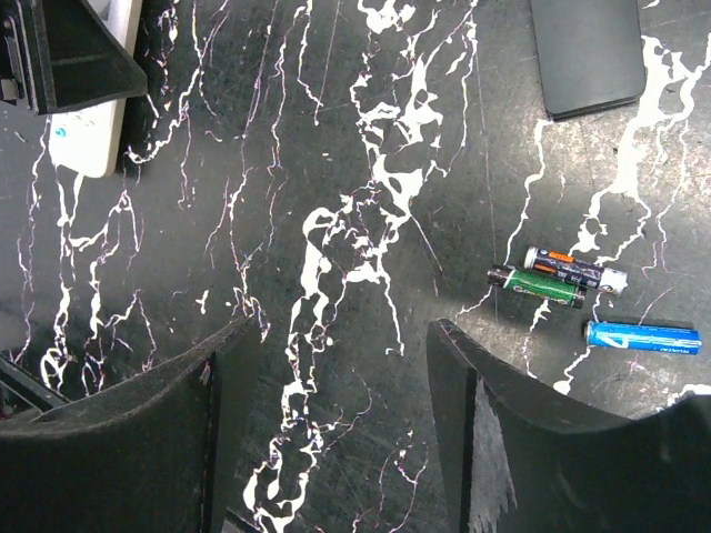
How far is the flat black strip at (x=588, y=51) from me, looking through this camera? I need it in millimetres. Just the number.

200

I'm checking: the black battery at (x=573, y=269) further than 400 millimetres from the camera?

No.

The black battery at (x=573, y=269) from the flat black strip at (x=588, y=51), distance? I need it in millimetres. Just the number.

92

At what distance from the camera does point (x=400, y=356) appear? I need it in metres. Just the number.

0.256

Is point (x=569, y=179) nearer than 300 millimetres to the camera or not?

Yes.

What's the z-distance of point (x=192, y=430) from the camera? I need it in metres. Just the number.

0.092

